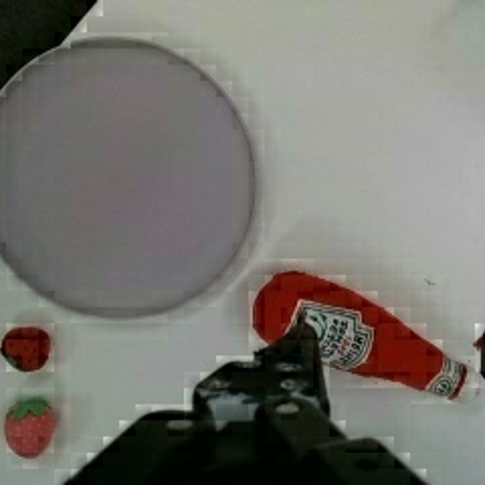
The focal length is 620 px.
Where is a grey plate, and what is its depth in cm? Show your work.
Position in the image: (116, 176)
Edges: (116, 39), (116, 316)
Size in pixels = 316 - 39 = 277 px
True size ~ 24.1 cm
Distance = focal length * true size / size in pixels = 620 * 24.1 / 277 = 53.9 cm
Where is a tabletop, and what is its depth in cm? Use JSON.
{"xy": [471, 182], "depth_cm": 57.1}
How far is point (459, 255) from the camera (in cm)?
56.8
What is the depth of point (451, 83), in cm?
57.5
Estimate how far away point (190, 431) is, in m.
0.102
